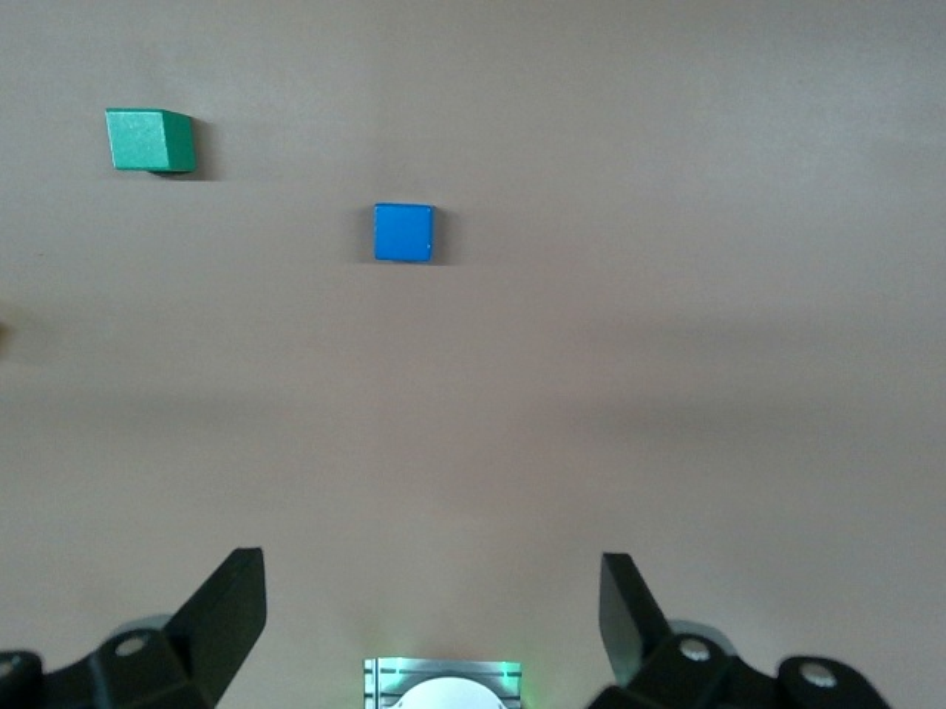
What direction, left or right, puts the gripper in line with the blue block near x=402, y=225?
left
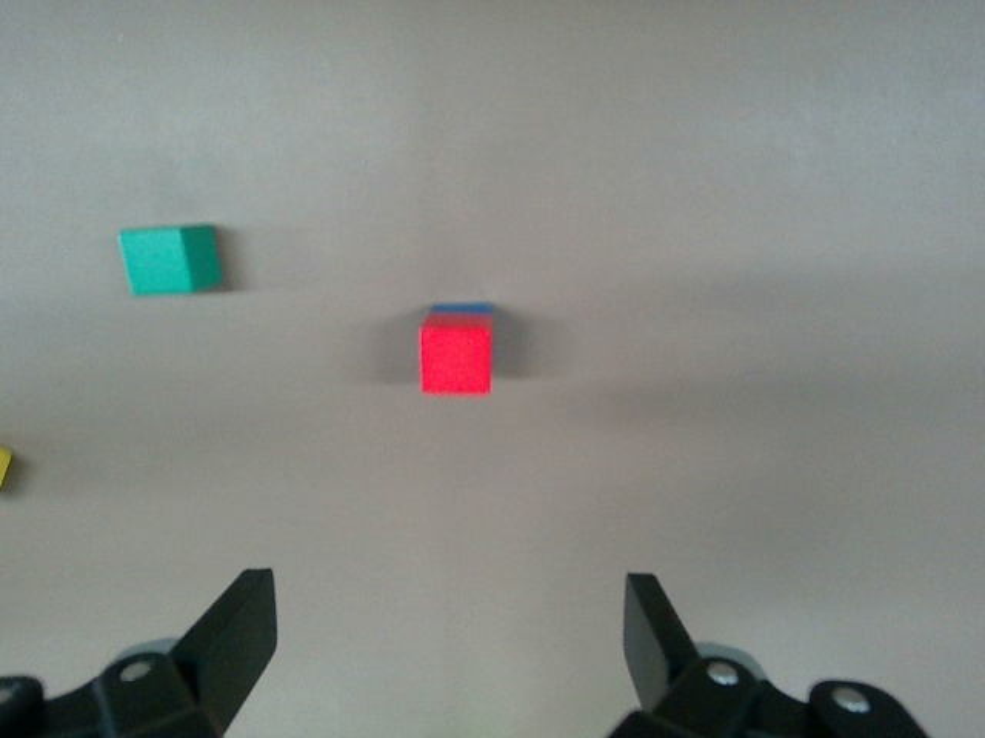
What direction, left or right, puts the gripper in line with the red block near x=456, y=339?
left
